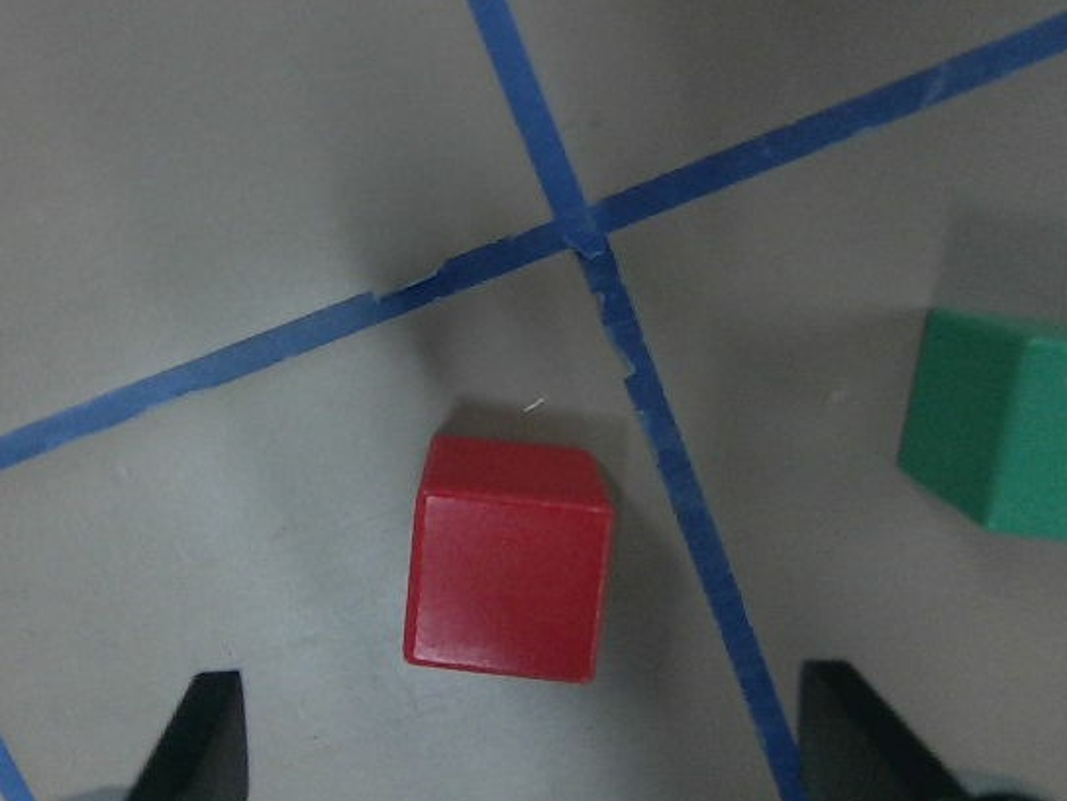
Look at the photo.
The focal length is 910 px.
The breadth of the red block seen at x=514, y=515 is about 4.8 centimetres.
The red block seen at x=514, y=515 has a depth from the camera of 22.5 centimetres.
